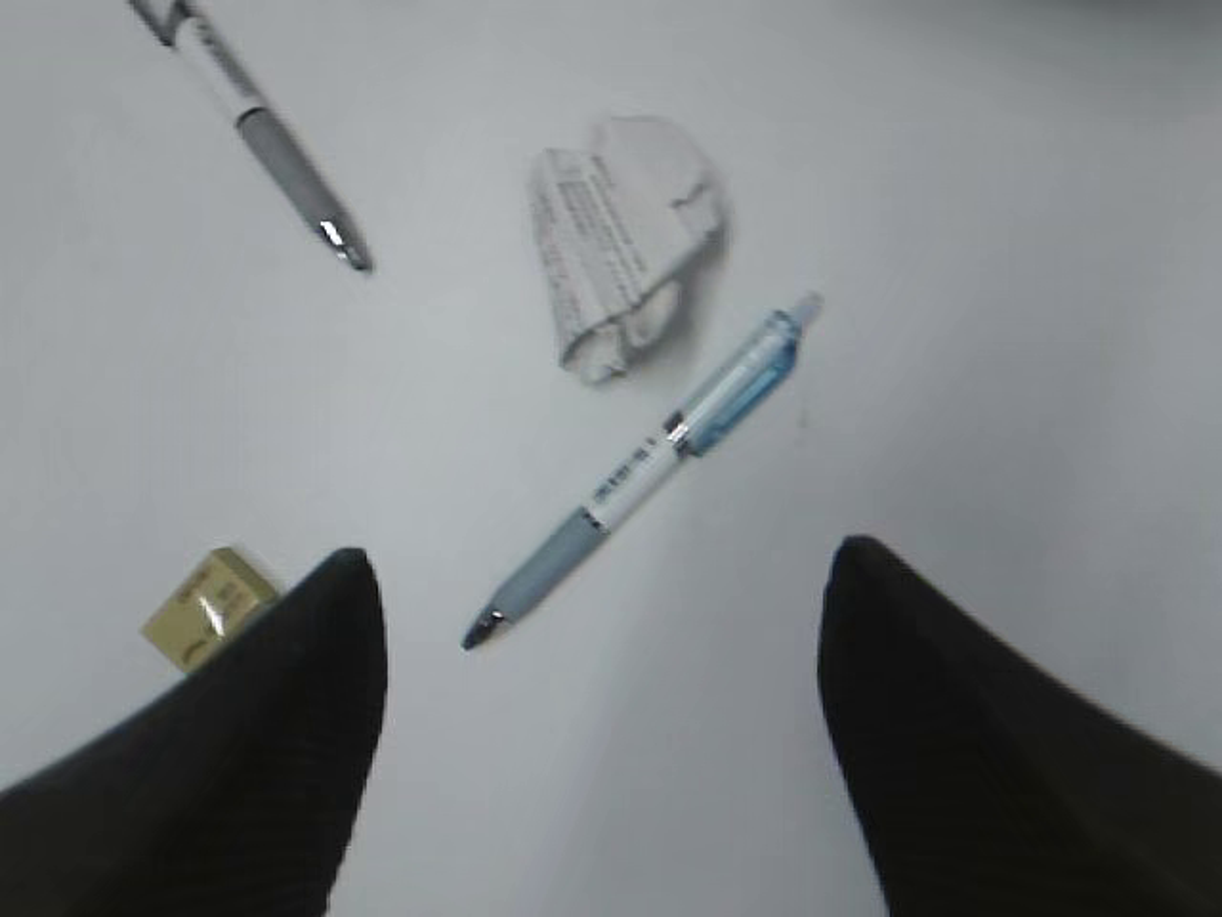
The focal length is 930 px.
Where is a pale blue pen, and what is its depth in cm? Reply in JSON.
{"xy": [760, 363], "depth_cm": 26.7}
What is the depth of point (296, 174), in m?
0.271
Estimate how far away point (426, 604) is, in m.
0.279
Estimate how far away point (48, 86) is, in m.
0.282
